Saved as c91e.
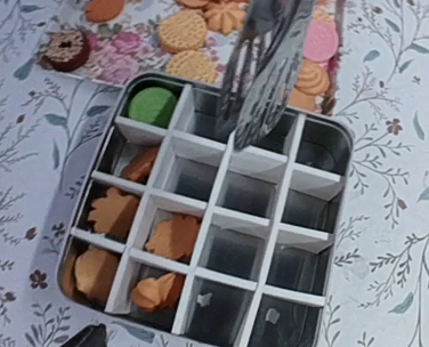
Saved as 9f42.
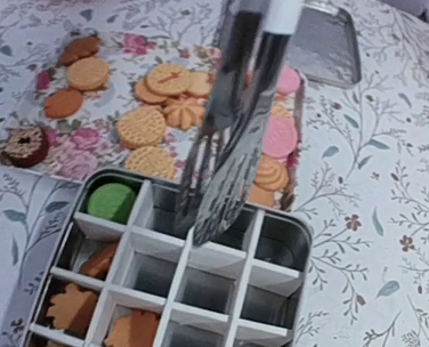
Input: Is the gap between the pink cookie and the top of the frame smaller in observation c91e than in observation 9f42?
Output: Yes.
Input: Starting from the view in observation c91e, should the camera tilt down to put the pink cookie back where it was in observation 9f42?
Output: No.
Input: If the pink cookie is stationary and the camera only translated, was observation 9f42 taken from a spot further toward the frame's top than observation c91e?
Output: Yes.
